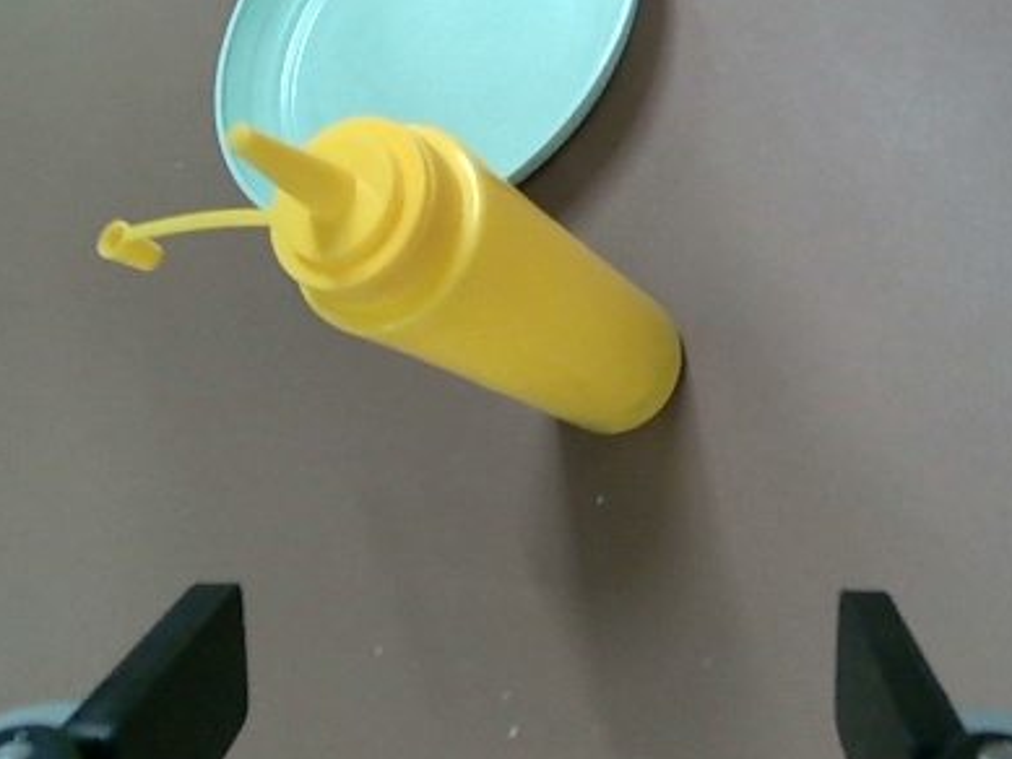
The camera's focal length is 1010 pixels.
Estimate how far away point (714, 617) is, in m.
0.286
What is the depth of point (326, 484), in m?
0.360
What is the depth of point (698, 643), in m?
0.286
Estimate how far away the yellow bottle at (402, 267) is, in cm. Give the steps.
True size ~ 4.4 cm
Endpoints: (377, 340), (449, 139)
Apparent size = sqrt((449 - 377)**2 + (340 - 139)**2) = 214 px
Depth = focal length * true size / apparent size = 1010 * 4.4 / 214 = 20.8 cm
